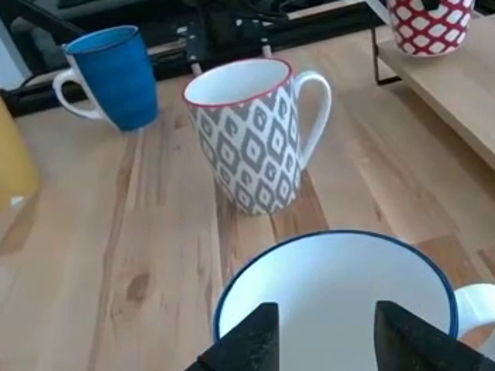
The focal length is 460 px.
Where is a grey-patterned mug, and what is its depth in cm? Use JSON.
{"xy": [247, 126], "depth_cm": 32.4}
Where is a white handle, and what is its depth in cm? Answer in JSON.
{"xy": [485, 305], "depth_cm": 16.2}
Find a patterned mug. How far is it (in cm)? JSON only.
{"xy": [332, 271], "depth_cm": 19.2}
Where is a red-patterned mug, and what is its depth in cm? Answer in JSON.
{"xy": [426, 13], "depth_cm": 40.3}
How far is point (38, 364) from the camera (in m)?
0.308
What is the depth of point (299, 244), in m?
0.190
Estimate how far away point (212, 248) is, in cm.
36.6
